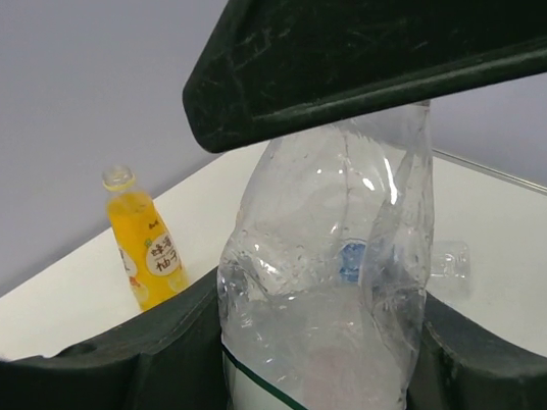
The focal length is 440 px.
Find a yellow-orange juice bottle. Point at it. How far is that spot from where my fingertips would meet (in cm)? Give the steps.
Where the fingertips would meet: at (314, 267), depth ~ 14.9 cm
Yellow-orange juice bottle: at (144, 241), depth ~ 48.0 cm
Ahead = object depth - fingertip depth = 48.0 - 14.9 = 33.1 cm
Right of the fingertips ~ -19.6 cm
Down from the fingertips ~ 0.9 cm
Distance = sqrt(ahead**2 + right**2 + down**2) = sqrt(33.1**2 + (-19.6)**2 + 0.9**2) = 38.5 cm
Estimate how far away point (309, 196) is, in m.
0.091
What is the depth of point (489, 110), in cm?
80.0
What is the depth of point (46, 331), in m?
0.563
